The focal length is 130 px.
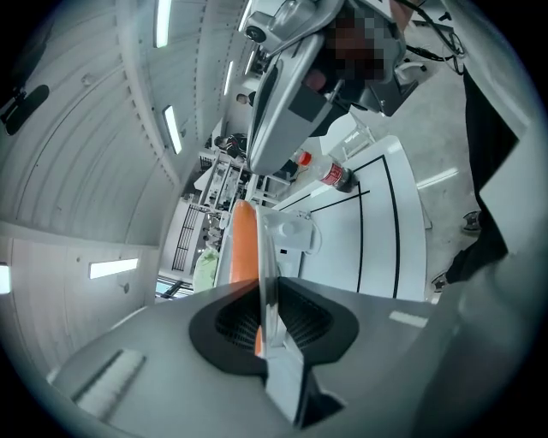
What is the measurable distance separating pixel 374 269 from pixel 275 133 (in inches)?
11.13

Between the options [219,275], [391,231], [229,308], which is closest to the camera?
[229,308]

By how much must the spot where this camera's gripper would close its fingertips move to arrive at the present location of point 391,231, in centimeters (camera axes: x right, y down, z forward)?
(21.3, -2.8, 8.4)

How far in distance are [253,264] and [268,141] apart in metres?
0.105

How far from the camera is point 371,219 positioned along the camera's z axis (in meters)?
0.241

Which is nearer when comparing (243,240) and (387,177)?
(243,240)

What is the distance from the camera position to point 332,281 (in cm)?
28.9

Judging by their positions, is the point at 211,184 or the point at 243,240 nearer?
the point at 243,240

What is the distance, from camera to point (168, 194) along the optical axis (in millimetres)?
2888

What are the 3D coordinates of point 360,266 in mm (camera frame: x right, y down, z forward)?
(183, 103, 235)

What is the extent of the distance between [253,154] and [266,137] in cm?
2.2

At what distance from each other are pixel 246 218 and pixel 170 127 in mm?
2768

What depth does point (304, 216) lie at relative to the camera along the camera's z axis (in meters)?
0.438

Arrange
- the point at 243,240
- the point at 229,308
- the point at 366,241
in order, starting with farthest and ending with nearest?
the point at 366,241 → the point at 243,240 → the point at 229,308

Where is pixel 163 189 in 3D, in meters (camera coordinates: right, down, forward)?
(-2.720, -0.707, 2.592)

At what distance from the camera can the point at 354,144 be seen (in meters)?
1.147

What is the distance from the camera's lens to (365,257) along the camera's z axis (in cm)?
23.3

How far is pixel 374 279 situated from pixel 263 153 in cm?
28.5

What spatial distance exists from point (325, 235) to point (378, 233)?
0.153 m

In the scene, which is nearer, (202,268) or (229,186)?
(202,268)

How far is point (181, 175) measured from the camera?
328.7 cm

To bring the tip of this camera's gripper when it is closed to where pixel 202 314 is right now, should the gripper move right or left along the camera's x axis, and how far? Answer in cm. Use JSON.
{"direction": "left", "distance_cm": 4.4}

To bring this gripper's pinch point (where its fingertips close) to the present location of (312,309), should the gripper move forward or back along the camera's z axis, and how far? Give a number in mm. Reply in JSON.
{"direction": "back", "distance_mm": 43}

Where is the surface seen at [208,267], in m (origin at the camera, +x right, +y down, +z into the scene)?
(-0.207, 0.156, 0.369)

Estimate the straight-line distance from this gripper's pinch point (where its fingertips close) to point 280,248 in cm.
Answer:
27.0

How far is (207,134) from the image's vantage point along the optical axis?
3667 mm

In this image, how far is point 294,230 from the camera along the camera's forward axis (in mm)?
365
